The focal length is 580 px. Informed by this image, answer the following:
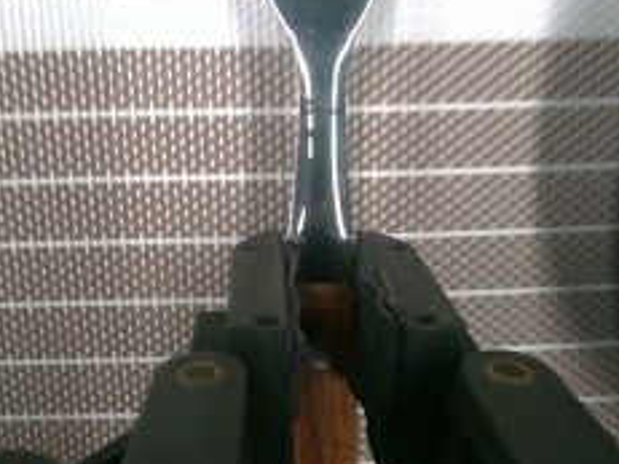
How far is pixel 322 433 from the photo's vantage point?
9.0cm

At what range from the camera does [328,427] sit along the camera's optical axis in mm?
90

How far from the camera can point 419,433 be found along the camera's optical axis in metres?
0.077

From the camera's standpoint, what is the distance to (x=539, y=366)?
7.3cm

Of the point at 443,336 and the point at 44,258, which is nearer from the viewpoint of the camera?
the point at 443,336

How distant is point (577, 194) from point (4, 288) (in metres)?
0.120

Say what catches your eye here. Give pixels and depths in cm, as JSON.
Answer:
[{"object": "striped mat", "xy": [76, 191], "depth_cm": 11.5}]

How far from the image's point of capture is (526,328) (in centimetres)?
12.8

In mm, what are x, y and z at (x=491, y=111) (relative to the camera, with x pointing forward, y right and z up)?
(118, 36, 24)

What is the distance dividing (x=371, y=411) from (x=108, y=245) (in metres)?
0.065

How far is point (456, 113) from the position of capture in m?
0.118

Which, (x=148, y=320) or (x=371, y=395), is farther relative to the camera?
(x=148, y=320)

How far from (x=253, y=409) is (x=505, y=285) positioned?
72mm

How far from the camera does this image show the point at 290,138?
0.116m

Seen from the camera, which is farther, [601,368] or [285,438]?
[601,368]

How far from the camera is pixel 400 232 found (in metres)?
0.122

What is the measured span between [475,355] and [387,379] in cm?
1.2

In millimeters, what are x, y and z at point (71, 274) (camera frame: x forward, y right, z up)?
(118, -50, -9)
